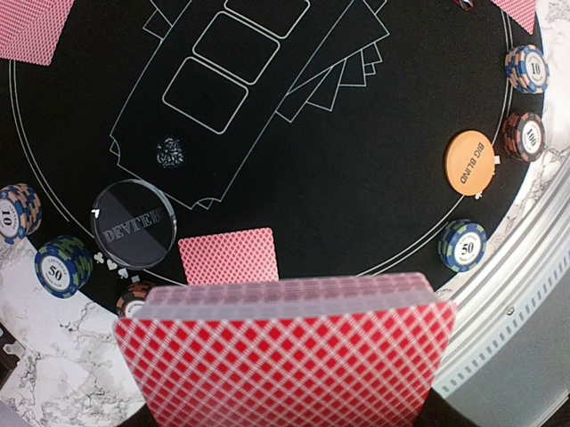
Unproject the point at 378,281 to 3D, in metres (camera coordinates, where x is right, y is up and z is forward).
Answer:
(0.017, -0.012, 0.055)

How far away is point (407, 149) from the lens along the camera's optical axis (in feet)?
0.620

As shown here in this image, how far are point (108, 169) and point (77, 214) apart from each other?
0.142 ft

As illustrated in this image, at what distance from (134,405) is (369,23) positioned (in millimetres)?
380

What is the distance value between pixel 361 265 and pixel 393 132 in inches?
3.72

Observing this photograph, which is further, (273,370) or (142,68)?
(142,68)

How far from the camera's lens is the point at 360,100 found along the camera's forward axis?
0.581 ft

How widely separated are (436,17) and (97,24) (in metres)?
0.235

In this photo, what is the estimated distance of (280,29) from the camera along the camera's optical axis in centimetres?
16.0

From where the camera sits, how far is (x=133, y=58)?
0.504 ft

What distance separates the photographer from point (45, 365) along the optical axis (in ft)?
0.693

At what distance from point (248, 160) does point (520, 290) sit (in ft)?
0.967

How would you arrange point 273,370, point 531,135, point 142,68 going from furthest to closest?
point 531,135
point 142,68
point 273,370

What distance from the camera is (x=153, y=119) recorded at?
16.7cm

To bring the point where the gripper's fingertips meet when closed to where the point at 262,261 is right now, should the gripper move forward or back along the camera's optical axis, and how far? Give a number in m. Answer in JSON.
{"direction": "forward", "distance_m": 0.106}

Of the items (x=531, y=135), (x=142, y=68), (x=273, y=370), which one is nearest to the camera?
(x=273, y=370)

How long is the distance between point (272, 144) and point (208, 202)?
0.054 metres

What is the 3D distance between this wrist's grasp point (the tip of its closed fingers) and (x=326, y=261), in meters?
0.117

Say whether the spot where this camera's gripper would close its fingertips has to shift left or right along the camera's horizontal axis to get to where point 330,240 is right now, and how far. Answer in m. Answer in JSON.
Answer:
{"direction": "right", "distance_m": 0.026}

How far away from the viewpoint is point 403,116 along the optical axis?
0.599 ft

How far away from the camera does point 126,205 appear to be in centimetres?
17.2

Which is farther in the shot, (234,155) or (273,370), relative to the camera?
(234,155)

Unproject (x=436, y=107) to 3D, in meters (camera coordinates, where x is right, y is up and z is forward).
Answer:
(0.102, 0.078, 0.182)

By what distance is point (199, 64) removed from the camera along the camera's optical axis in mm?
161

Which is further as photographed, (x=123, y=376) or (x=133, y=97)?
(x=123, y=376)

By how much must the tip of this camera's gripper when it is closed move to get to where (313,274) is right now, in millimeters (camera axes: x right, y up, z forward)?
(15, 15, 114)

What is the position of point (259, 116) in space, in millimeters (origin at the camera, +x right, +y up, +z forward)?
(-19, 63, 174)
